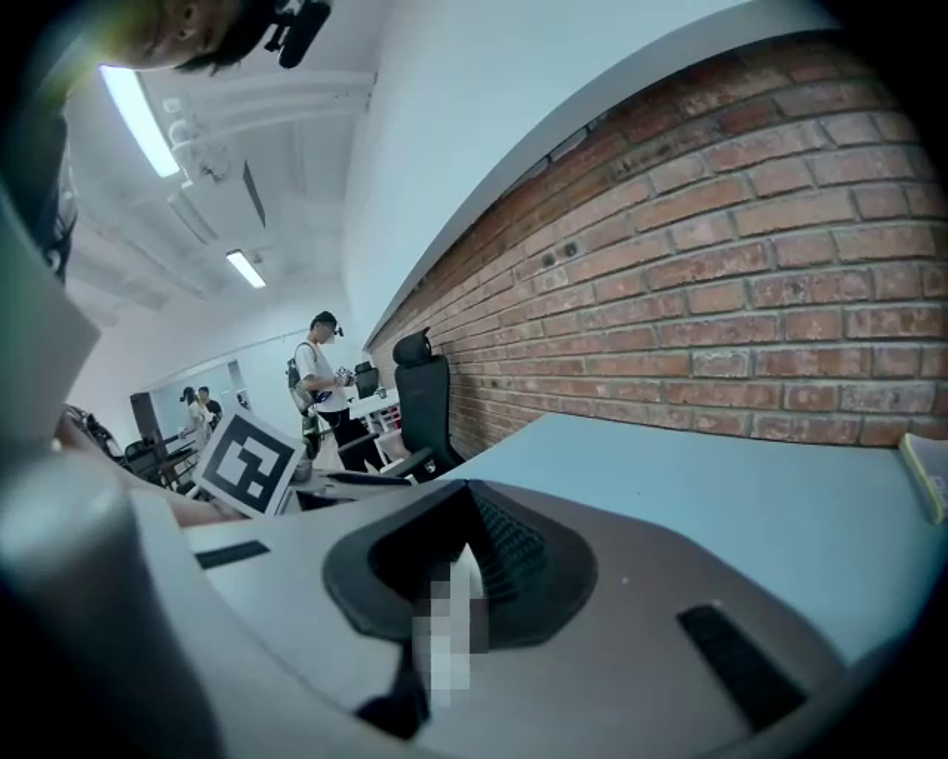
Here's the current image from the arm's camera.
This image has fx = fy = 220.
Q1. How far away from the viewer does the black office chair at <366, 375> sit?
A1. 374.6 centimetres.

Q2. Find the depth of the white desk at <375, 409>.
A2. 155.1 centimetres.

